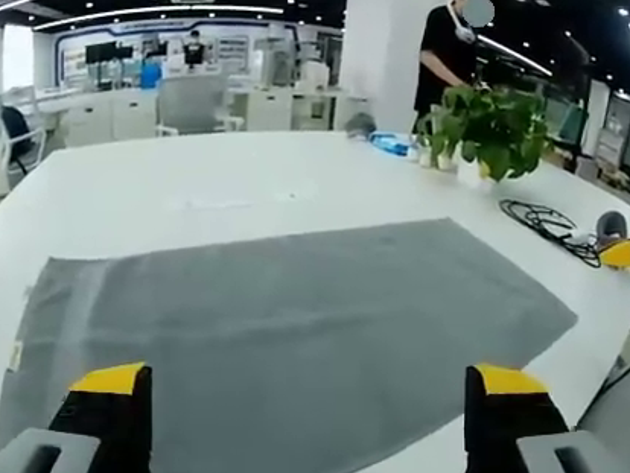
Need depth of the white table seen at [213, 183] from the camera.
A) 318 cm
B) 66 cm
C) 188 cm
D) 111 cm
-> B)
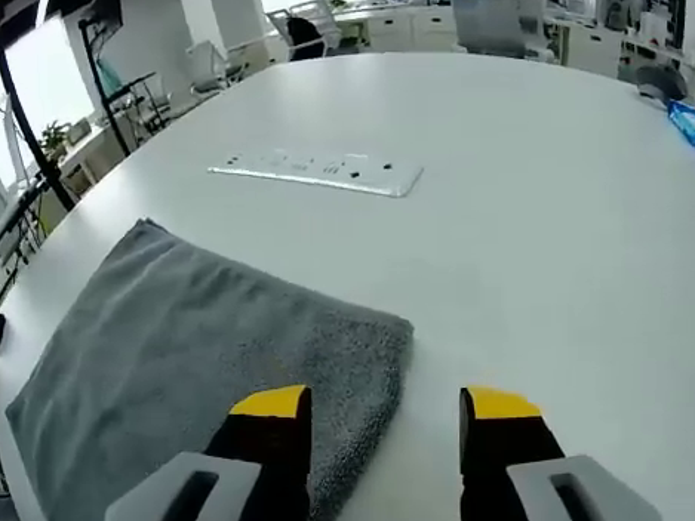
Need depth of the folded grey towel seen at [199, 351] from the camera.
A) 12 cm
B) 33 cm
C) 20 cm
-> C)
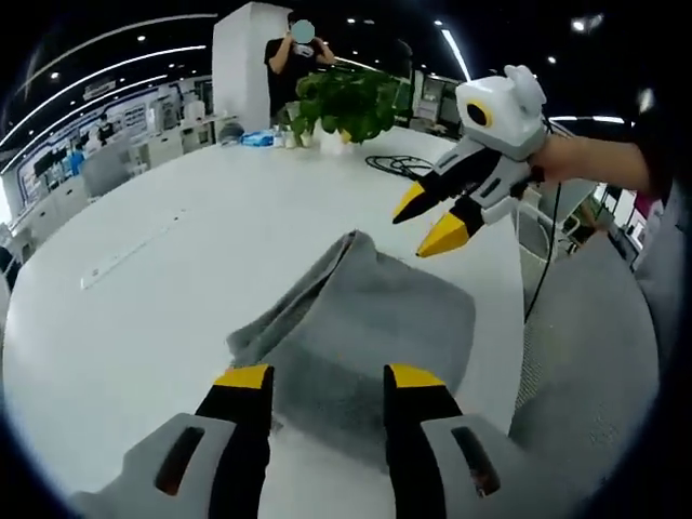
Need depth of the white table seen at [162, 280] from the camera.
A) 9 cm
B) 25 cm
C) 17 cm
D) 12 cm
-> B)
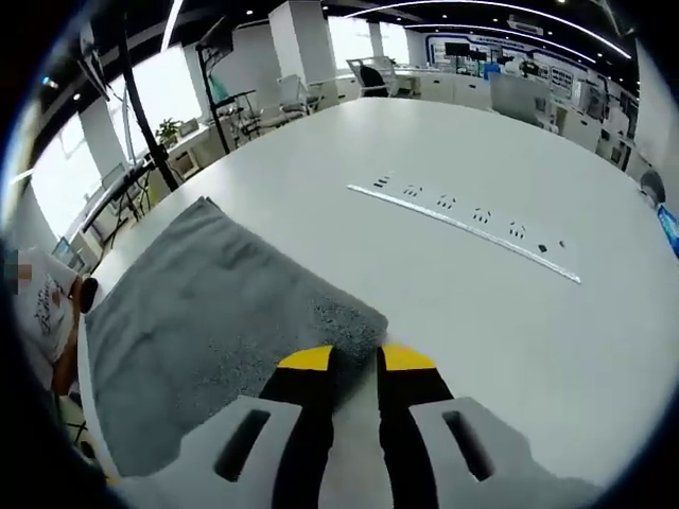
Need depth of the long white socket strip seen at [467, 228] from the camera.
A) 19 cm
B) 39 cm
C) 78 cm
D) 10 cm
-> A)
